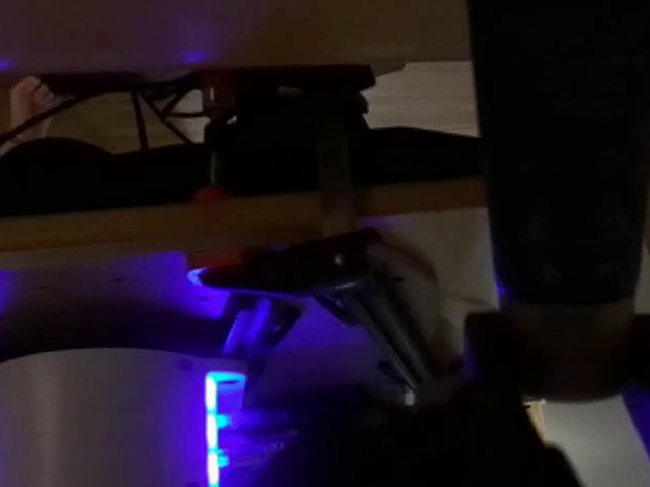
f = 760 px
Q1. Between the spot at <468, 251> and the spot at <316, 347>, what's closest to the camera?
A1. The spot at <468, 251>

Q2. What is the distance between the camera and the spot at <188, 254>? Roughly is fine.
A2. 442 mm

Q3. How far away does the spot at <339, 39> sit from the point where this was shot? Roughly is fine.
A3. 370 mm

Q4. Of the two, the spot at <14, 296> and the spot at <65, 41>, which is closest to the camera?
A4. The spot at <65, 41>

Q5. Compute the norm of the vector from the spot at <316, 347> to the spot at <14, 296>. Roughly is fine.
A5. 223 mm

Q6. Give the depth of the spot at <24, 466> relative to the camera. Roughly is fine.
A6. 485 mm

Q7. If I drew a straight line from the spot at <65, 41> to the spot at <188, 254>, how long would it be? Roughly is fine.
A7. 132 mm

